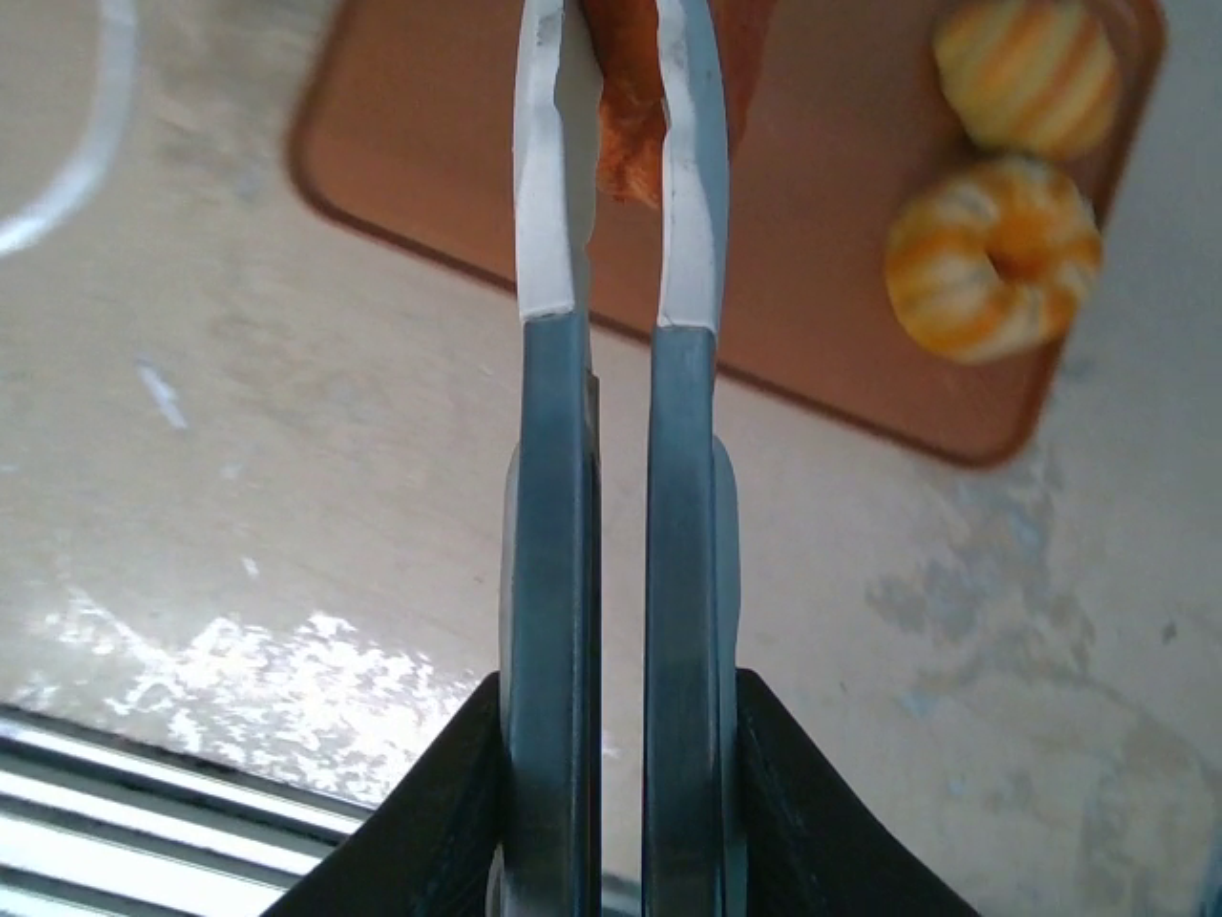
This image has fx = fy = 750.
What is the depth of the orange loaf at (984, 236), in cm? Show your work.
True size ≈ 8.3 cm
Edges: (964, 174), (1021, 348)
Size in pixels = √((1021 − 964)² + (348 − 174)²) = 183 px
Depth = focal length × true size / size in pixels = 750 × 8.3 / 183 = 34.0 cm
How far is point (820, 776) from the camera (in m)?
0.068
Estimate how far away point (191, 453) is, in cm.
33.5
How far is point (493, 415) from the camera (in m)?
0.350
